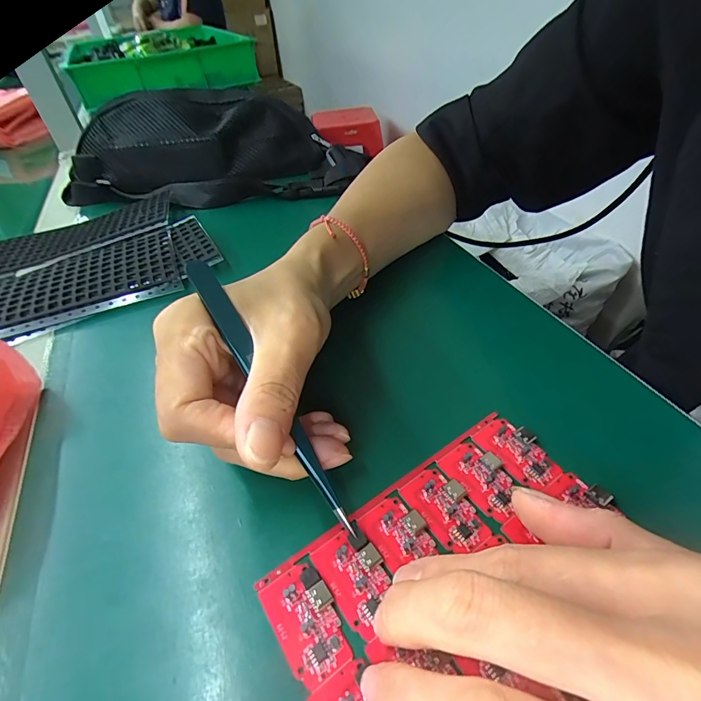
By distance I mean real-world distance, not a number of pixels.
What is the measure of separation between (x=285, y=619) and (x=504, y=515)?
0.092m

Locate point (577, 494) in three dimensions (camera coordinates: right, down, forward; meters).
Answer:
(0.094, 0.059, 0.165)

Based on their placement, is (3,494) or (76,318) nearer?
(3,494)

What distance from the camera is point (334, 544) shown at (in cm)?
15.8

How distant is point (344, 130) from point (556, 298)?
1292mm

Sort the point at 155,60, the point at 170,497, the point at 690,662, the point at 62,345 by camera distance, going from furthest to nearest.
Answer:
the point at 155,60 → the point at 62,345 → the point at 170,497 → the point at 690,662

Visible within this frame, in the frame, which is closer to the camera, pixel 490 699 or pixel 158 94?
pixel 490 699

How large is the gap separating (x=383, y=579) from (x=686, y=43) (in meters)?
0.250

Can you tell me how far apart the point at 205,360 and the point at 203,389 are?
1.2cm

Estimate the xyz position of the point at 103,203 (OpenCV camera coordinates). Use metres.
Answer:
(-0.267, -0.158, 0.431)

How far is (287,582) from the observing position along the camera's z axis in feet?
0.491

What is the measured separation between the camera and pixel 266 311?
17.0 centimetres

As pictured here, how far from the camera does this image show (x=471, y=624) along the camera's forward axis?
0.296 feet

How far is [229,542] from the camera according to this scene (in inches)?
6.41

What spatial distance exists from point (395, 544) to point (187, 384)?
0.101 metres

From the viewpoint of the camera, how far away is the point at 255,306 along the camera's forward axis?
17.1 cm

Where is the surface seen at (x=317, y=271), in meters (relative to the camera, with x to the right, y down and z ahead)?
(-0.017, -0.042, 0.212)

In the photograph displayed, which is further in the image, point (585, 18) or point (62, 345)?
point (62, 345)

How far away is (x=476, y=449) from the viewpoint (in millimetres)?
184

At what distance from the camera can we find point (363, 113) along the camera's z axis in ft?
5.600

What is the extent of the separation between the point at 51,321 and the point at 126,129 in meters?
0.263

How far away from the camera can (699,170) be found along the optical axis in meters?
0.168

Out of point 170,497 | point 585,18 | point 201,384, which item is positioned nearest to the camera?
point 201,384
